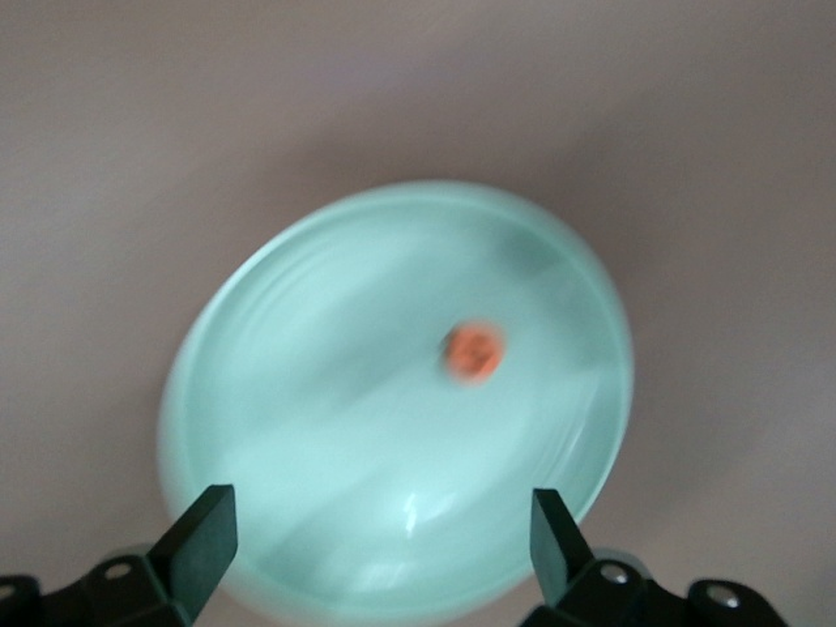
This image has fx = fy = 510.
**Question:** How far do I shift left or right to line up with the green plate located at (384, 476)? In millimetres, please. Just the number. Positive means right.
**Answer:** -6

